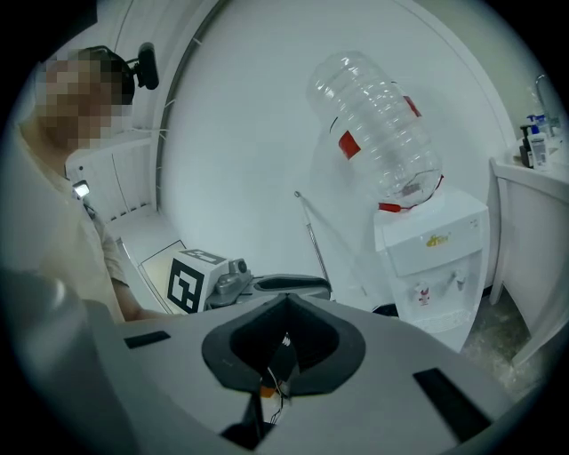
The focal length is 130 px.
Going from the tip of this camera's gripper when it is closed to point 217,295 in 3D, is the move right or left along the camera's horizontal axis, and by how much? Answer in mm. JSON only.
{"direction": "left", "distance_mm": 66}

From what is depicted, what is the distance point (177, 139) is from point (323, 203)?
5.295ft

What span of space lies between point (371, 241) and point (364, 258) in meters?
0.106

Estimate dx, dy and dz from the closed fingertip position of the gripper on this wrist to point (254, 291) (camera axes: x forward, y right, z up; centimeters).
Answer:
(3.7, -3.0, -1.9)

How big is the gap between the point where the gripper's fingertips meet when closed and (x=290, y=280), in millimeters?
65

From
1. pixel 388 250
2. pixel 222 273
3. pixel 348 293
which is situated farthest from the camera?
pixel 348 293

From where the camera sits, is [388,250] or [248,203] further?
[248,203]

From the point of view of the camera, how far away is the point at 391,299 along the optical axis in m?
0.636

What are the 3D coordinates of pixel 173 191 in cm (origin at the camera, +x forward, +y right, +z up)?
(151.8, -158.3, 52.0)

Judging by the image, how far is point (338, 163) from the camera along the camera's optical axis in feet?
1.679

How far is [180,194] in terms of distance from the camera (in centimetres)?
141.2

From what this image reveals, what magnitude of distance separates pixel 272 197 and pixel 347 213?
413mm

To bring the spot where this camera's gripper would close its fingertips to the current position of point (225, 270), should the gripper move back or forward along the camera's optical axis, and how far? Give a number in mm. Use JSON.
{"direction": "forward", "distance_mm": 47}

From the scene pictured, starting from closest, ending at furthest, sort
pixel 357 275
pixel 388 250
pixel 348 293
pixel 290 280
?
pixel 290 280 → pixel 388 250 → pixel 357 275 → pixel 348 293

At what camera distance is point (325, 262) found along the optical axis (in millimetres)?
763

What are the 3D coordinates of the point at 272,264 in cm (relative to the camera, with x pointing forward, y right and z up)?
(102.0, -11.3, -27.9)

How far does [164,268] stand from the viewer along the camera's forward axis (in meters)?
1.929

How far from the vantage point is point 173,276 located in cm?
11.9

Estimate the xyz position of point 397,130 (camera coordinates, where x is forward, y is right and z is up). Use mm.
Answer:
(212, 253, 225)

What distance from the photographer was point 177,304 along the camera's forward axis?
0.372ft

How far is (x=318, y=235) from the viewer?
70.9 cm

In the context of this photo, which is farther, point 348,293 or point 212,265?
point 348,293

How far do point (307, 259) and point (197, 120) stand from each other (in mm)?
1364

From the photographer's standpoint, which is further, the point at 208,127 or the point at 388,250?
the point at 208,127

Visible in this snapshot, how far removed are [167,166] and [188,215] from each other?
0.754 meters

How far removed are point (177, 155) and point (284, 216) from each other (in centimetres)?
144.9

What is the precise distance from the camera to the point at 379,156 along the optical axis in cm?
26.5
